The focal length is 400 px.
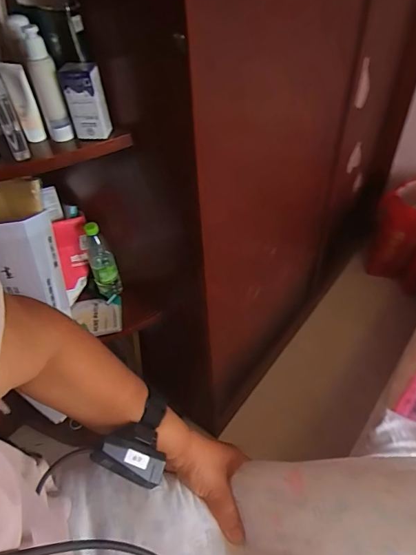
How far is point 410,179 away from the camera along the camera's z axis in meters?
1.759

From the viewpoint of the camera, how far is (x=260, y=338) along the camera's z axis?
1.287 m

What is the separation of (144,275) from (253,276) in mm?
305

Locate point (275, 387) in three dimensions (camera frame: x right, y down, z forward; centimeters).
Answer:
(34.7, 56.3, 203.6)

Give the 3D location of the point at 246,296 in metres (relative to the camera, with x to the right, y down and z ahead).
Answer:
(0.108, 0.054, 1.126)

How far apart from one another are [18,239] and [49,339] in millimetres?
549

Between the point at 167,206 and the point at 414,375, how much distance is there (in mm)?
755

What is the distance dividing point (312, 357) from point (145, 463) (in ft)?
5.784

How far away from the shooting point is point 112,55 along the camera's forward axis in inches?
24.10

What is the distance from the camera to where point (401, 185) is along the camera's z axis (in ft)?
5.772

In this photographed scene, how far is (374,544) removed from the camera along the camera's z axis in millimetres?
354

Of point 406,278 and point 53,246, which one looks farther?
point 406,278

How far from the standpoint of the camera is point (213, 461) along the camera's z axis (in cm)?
44.2

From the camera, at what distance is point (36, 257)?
861 mm

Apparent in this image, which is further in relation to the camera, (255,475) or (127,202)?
(127,202)

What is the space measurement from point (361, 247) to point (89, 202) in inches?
54.28

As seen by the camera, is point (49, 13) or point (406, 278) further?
point (406, 278)

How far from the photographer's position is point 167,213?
3.353 feet

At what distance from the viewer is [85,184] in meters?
0.965

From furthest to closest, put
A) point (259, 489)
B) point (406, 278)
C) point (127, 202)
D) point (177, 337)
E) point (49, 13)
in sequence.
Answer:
point (406, 278) > point (177, 337) > point (127, 202) > point (49, 13) > point (259, 489)

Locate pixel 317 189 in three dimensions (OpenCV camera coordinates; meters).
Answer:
(0.342, -0.276, 1.242)

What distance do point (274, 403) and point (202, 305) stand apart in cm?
111.2

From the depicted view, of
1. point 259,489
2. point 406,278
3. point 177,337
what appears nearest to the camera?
point 259,489
